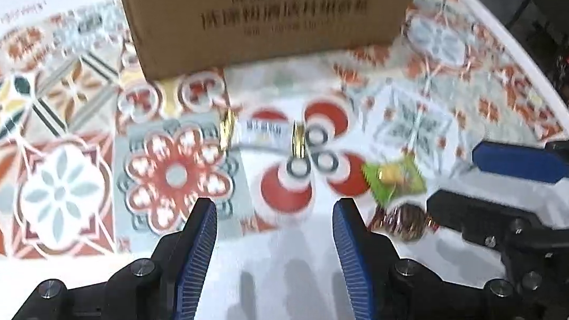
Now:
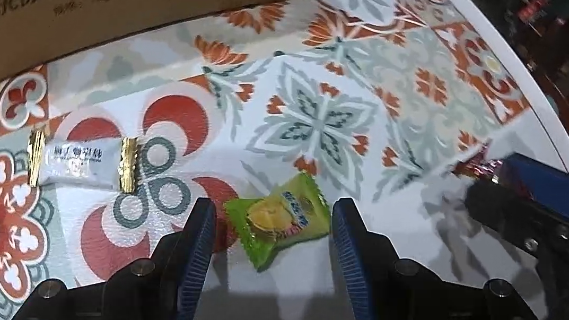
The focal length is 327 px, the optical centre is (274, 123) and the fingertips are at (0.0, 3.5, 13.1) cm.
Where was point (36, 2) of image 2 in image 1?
[234, 24]
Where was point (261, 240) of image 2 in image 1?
[385, 189]
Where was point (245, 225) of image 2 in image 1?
[375, 179]
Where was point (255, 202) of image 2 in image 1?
[382, 166]
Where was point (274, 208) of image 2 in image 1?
[394, 170]
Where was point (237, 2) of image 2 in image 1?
[360, 42]
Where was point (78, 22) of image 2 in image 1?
[256, 42]
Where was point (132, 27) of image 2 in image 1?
[290, 51]
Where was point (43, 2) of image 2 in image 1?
[239, 25]
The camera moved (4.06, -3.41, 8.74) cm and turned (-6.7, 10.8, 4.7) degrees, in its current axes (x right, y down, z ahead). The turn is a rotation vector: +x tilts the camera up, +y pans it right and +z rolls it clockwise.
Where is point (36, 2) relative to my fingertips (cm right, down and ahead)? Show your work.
In image 1: (234, 24)
Lens distortion: too large to triangulate
Depth ~ 12.3 cm
Right of the camera ~ -11.9 cm
Down from the camera ~ -6.1 cm
From the fingertips = (right, down, depth) - fingertips = (-11.9, -6.1, 12.3) - (0.0, 3.5, 13.1) = (-11.9, -9.6, -0.8) cm
Between the fingers? no
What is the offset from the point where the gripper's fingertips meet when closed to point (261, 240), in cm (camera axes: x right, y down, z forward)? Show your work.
In image 1: (385, 189)
Lens distortion: small
With the camera's turn undone = (385, 189) rotated by (6.7, -10.8, -4.7) degrees = (322, 142)
Disparity in y = 142 - 240 = -98 px
Pixels from centre = 142 - 123 = 19 px
Depth = (focal length * move down - pixels from centre * move ahead) / disparity = (327 * (-3.41) - 19 * 8.74) / (-98) = (-1115.07 - 166.06) / (-98) = -1281.13 / (-98) = 13.1 cm
Right of the camera ~ -0.5 cm
Down from the camera ~ 4.9 cm
From the fingertips = (right, down, depth) - fingertips = (-0.5, 4.9, 13.1) - (0.0, 3.5, 13.1) = (-0.5, 1.4, 0.0) cm
Between the fingers? maybe
